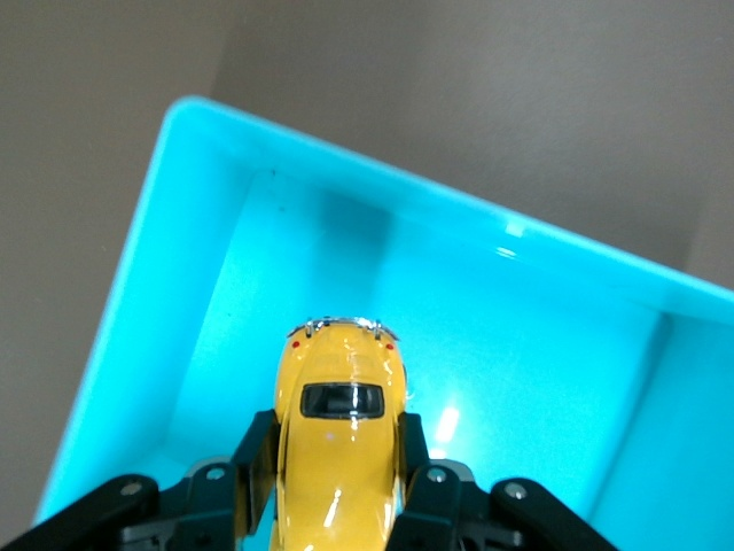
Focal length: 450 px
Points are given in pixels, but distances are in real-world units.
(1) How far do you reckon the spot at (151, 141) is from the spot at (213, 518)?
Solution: Close to 28.1 cm.
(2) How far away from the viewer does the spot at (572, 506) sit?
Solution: Roughly 29.9 cm from the viewpoint.
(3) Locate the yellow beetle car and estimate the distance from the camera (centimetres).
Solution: (337, 442), 13.4 cm
